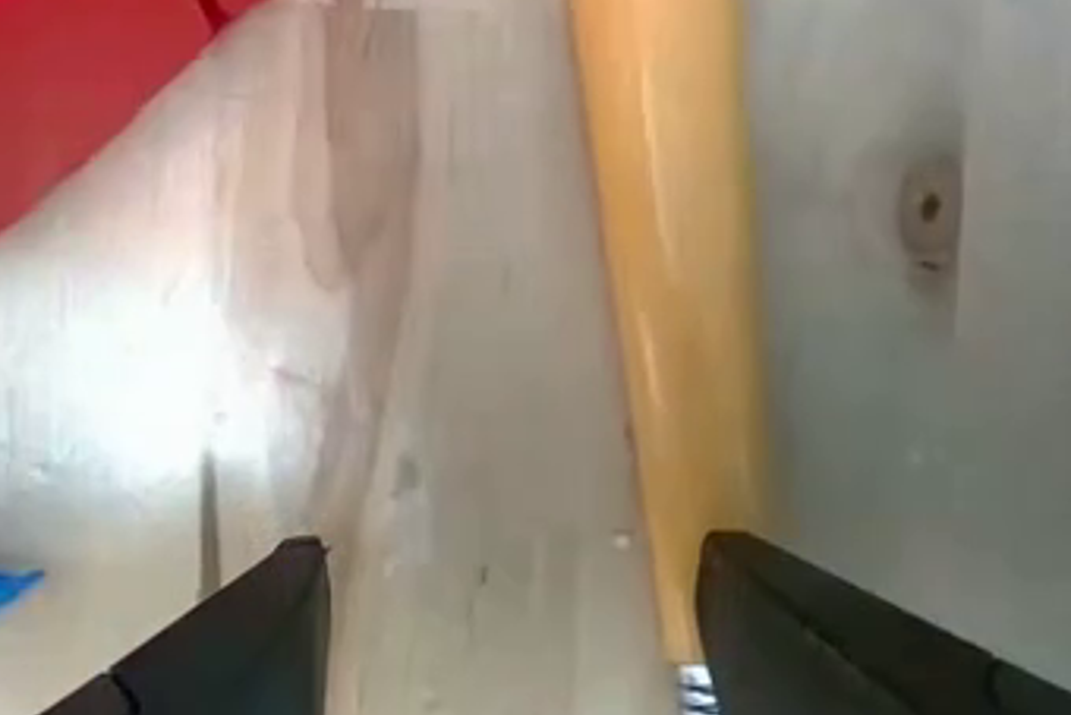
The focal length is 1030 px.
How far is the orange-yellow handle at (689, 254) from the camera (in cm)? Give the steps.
Real span ≈ 1.4 cm
Opposite edges: (608, 263), (752, 248)
Span in the image = √((752 − 608)² + (263 − 248)²) = 145 px
Distance = focal length × real span / span in the image = 1030 × 1.4 / 145 = 9.9 cm
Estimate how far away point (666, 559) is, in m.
0.104
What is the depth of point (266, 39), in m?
0.103
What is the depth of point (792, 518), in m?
0.108
